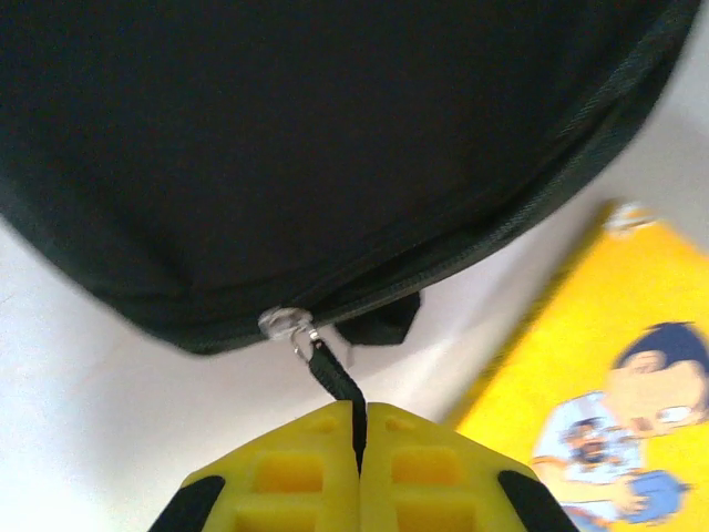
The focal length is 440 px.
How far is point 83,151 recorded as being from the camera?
0.17 m

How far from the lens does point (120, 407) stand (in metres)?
0.20

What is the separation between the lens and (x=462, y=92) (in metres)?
0.17

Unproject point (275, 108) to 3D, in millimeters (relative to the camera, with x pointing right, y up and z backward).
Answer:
(-31, 60, -169)

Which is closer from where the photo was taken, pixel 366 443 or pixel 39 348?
pixel 366 443

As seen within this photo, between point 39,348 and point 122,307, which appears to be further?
point 39,348

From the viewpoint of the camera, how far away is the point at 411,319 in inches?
7.56

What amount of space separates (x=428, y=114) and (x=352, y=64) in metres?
0.04

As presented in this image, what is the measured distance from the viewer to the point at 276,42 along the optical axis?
16.8cm

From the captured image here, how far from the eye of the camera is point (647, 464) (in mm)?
189

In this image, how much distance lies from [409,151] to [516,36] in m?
0.07

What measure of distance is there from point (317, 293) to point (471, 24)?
0.12 metres

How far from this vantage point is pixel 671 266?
18.1cm

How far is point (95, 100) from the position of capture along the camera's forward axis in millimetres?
167

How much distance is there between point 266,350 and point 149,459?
75 mm

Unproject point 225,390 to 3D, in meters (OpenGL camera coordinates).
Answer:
(-0.059, -0.058, -0.197)

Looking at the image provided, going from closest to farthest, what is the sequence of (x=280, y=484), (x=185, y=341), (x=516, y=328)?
(x=280, y=484)
(x=185, y=341)
(x=516, y=328)
